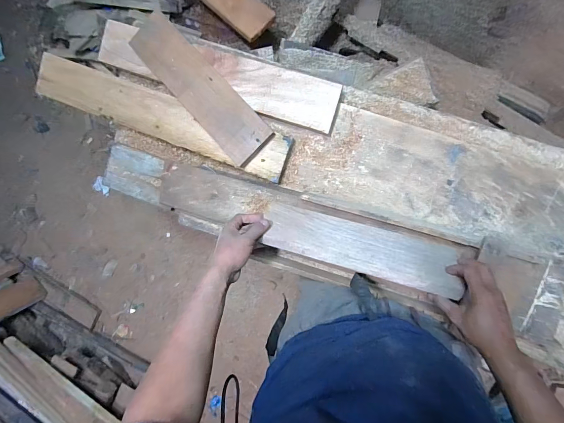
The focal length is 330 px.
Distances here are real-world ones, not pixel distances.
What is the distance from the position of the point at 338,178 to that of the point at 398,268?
250 mm

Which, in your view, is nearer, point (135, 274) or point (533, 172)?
point (533, 172)

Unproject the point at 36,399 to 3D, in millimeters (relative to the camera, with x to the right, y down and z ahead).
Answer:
(-940, 719, 1249)

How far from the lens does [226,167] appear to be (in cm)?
79.0

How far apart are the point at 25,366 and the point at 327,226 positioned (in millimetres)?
1412

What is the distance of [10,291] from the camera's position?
152.6 cm

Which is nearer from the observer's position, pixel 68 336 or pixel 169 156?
pixel 169 156

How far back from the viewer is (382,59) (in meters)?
1.100

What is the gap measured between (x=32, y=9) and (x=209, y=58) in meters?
1.488

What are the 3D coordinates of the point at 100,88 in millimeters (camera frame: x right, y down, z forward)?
(-453, -307, 817)

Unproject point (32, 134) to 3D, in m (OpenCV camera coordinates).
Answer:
(-1.219, -0.376, 1.597)

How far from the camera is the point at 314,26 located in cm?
109.4

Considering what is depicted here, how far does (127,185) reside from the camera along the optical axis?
2.712 ft

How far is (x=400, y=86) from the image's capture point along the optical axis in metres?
0.814

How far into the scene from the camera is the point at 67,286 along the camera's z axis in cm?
160.6

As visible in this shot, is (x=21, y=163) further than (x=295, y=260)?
Yes

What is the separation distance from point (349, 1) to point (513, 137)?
0.722 metres

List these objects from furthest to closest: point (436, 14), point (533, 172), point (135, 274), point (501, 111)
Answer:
1. point (135, 274)
2. point (436, 14)
3. point (501, 111)
4. point (533, 172)

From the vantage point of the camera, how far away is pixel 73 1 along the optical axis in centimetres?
137.1

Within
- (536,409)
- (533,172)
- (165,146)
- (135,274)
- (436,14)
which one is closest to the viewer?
(536,409)

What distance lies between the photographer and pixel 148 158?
814mm

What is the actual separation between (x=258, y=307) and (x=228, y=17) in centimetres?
110.9

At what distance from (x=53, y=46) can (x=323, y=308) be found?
1.708m
